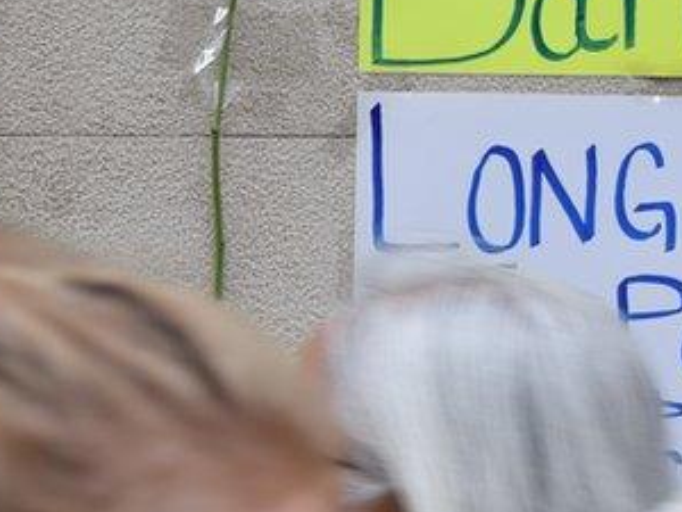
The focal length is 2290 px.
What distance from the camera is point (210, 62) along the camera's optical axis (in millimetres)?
3304

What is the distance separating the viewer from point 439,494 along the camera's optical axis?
6.09 ft

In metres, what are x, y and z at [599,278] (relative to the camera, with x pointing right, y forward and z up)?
(0.37, 3.27, -0.03)

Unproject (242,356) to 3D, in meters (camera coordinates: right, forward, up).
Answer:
(-0.05, 1.05, -0.05)

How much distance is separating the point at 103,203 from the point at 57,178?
0.25 ft

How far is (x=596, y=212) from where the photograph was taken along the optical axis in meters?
3.27

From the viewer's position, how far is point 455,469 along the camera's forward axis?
6.10 ft

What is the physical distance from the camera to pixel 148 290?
3.47ft

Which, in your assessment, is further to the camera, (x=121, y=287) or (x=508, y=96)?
(x=508, y=96)

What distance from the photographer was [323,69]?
330 centimetres

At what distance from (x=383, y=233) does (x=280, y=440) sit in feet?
7.38

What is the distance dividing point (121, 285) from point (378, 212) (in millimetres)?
2250

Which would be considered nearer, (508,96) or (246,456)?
(246,456)

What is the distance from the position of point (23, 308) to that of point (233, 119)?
2324 millimetres

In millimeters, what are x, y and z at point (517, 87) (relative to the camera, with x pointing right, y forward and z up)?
(254, 3281, 242)

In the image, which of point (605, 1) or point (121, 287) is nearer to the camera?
point (121, 287)

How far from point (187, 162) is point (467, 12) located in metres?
0.46

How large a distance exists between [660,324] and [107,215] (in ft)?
2.67

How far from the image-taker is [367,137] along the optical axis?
3289 mm

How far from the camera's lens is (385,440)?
6.16 feet

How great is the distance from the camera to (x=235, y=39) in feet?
10.8
